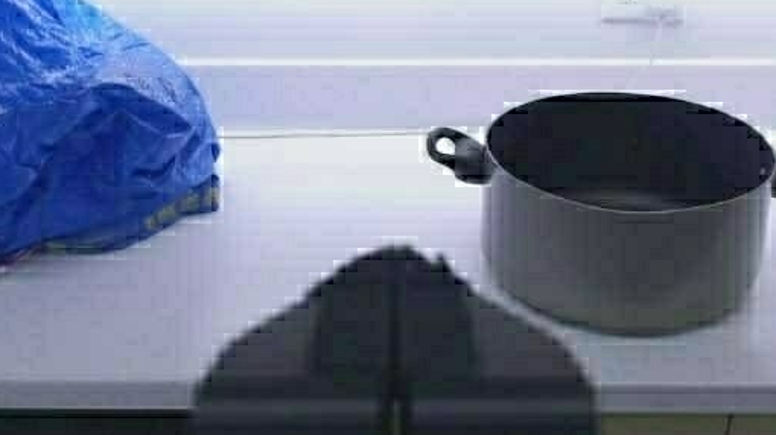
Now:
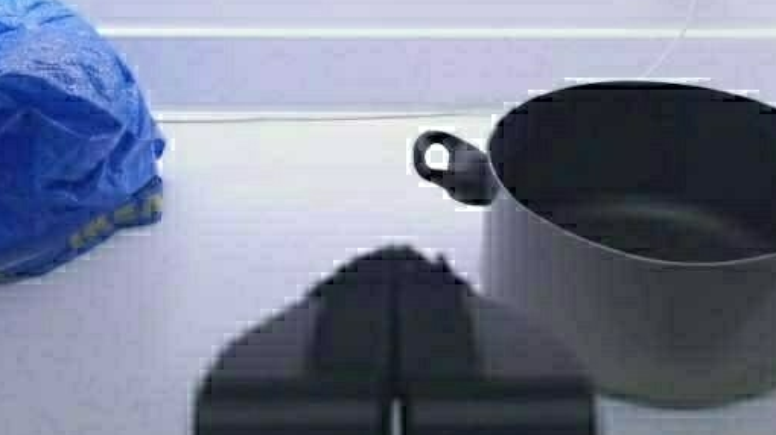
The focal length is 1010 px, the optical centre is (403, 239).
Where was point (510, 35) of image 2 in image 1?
[507, 63]
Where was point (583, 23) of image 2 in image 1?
[568, 53]
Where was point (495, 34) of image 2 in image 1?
[494, 62]
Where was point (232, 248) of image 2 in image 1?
[278, 229]
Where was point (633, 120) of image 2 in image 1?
[606, 124]
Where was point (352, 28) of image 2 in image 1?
[374, 58]
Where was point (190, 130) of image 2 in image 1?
[239, 143]
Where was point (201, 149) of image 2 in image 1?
[249, 157]
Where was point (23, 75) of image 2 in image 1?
[117, 83]
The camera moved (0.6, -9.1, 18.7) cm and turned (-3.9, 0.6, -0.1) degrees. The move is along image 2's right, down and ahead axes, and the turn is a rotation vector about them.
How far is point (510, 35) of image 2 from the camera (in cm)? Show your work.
Match in image 1: (507, 63)
Lens distortion: small
Without the rotation = (507, 63) rotated by (3.9, -0.6, 0.1) degrees = (498, -8)
Shift in y = -8 - 35 = -43 px
Pixels from centre = -8 - 239 = -247 px
Depth = (focal length * move down - pixels from centre * move ahead) / shift = (1010 * (-9.1) - (-247) * 18.7) / (-43) = (-9191 - (-4618.9)) / (-43) = -4572.1 / (-43) = 106.3 cm
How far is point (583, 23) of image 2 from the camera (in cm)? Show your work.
Match in image 1: (568, 53)
Lens distortion: small
Without the rotation = (568, 53) rotated by (3.9, -0.6, 0.1) degrees = (560, -18)
Shift in y = -18 - 23 = -41 px
Pixels from centre = -18 - 239 = -257 px
Depth = (focal length * move down - pixels from centre * move ahead) / shift = (1010 * (-9.1) - (-257) * 18.7) / (-41) = (-9191 - (-4805.9)) / (-41) = -4385.1 / (-41) = 107.0 cm
